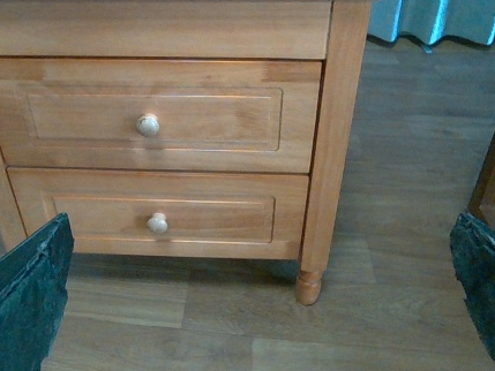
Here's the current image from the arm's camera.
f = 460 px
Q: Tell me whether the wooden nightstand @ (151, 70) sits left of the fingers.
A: yes
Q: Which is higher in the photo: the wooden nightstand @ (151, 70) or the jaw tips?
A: the wooden nightstand @ (151, 70)
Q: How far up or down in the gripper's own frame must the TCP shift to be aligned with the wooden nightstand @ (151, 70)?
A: down: 12.5 cm
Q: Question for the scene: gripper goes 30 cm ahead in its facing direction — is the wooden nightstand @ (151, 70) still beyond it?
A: yes
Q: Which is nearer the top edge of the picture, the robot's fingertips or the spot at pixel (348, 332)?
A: the robot's fingertips
